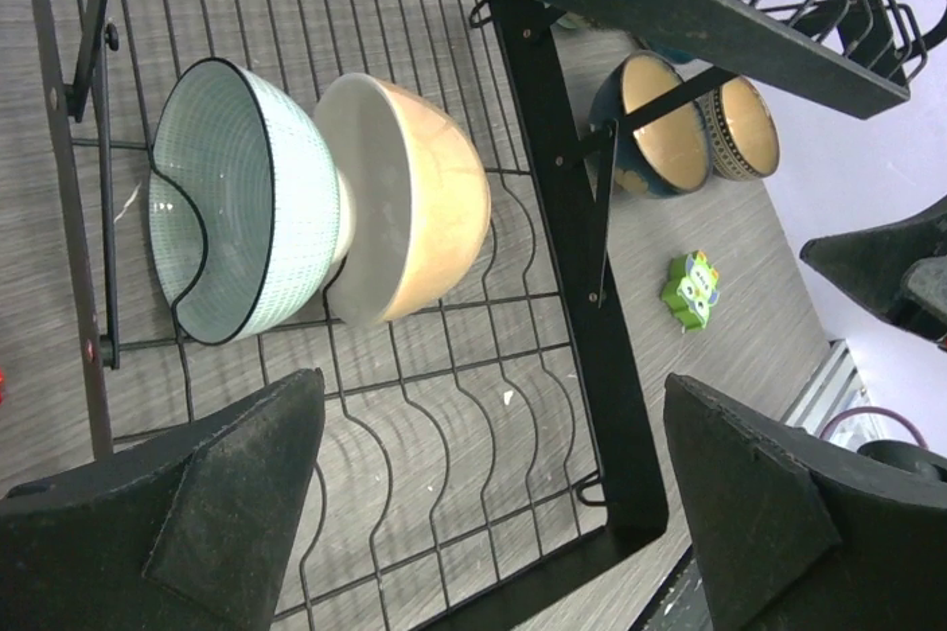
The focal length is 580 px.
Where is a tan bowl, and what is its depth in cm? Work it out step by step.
Pixel: (404, 154)
Edges: (397, 87), (414, 309)
Span in pixels = sqrt((414 - 397)**2 + (309 - 87)**2) = 223 px
True span ~ 9.4 cm
Depth = focal length * true span / span in pixels = 580 * 9.4 / 223 = 24.4 cm
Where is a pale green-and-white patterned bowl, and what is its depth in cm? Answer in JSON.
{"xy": [242, 176], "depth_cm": 25.7}
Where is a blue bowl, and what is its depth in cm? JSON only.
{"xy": [662, 167], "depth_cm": 45.5}
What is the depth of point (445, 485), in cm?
34.0
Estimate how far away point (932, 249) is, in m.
0.344
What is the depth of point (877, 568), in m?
0.064
